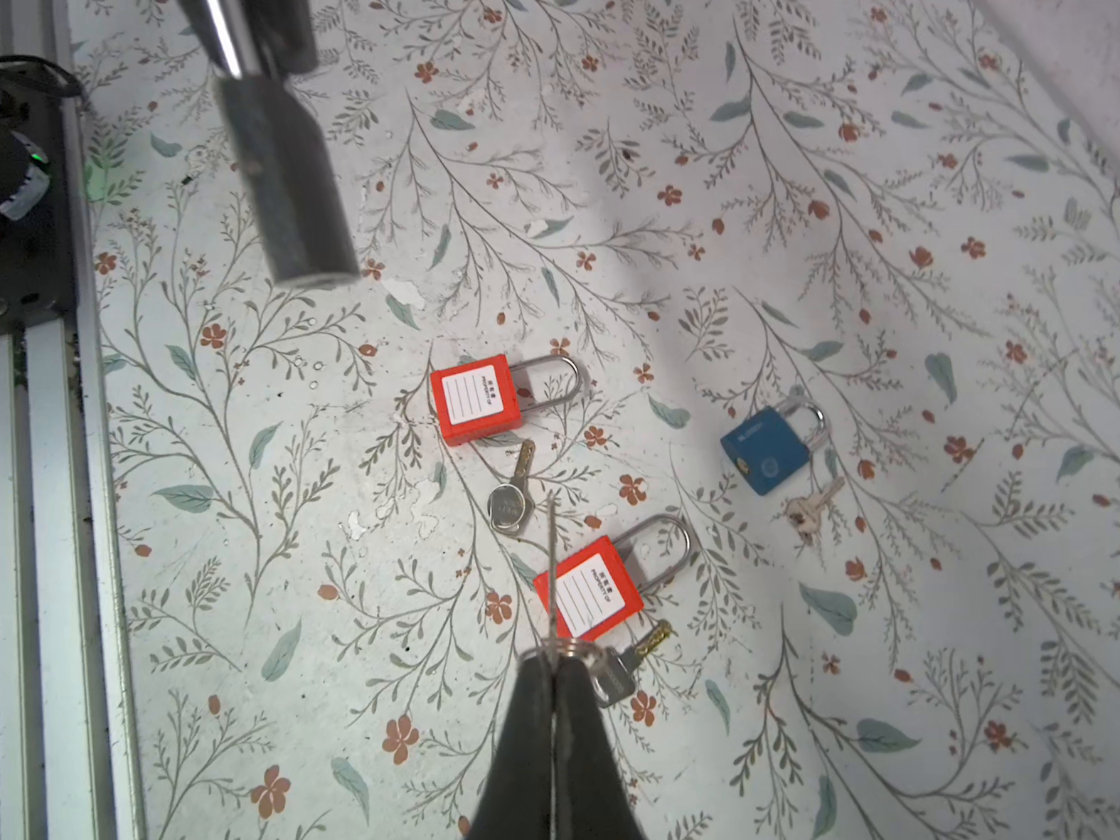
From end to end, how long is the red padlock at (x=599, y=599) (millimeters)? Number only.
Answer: 83
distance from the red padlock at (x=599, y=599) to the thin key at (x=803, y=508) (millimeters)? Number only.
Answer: 131
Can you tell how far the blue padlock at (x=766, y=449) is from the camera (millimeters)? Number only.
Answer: 272
